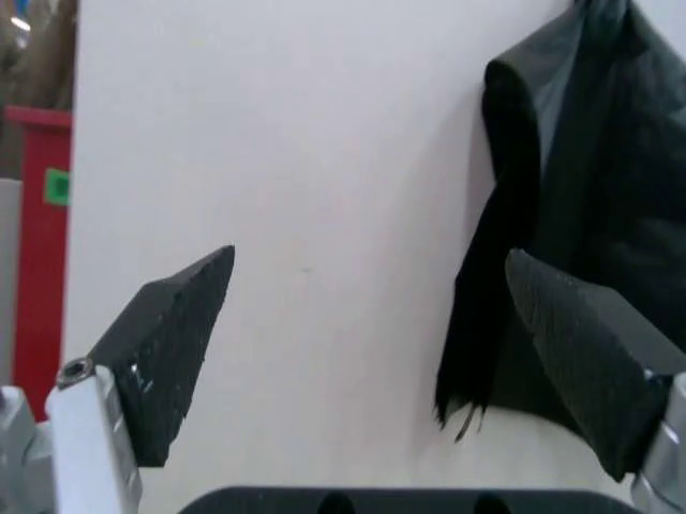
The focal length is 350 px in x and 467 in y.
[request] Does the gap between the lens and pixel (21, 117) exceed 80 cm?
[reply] no
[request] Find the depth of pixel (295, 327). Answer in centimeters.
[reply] It's roughly 41.3 cm from the lens.
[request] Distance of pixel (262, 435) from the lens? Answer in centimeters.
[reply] Its depth is about 42.3 cm.
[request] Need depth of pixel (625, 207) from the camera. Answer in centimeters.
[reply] Approximately 37.3 cm.
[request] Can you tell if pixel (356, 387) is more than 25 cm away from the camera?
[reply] yes
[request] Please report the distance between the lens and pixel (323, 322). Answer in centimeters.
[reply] Close to 41.5 cm.
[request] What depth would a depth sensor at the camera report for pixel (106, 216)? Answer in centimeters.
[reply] Pixel (106, 216) sits about 38.5 cm away.
